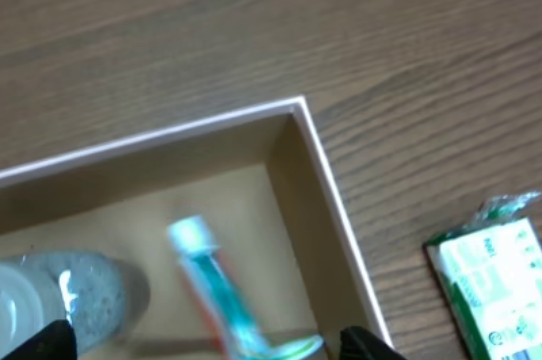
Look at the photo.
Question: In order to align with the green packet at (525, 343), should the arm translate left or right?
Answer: right

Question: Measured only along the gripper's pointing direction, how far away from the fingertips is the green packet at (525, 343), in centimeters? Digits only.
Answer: 10.8

